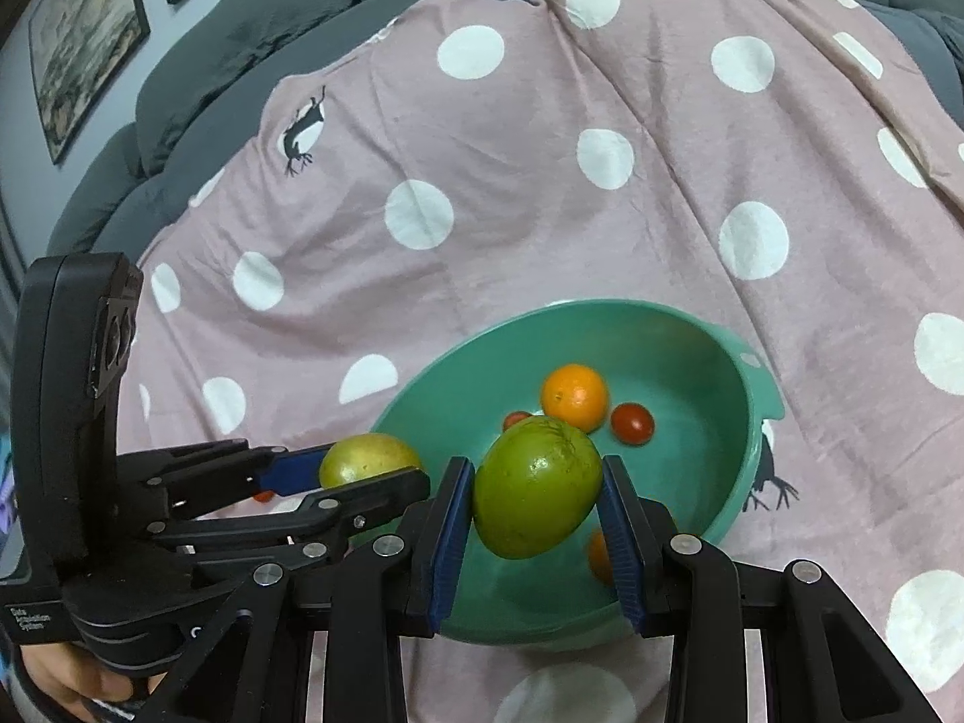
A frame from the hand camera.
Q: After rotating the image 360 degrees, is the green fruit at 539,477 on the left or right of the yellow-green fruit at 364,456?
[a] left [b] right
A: [b]
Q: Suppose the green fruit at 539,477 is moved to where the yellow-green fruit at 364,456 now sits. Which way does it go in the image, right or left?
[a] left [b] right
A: [a]
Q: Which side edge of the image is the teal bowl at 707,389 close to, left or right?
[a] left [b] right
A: [b]
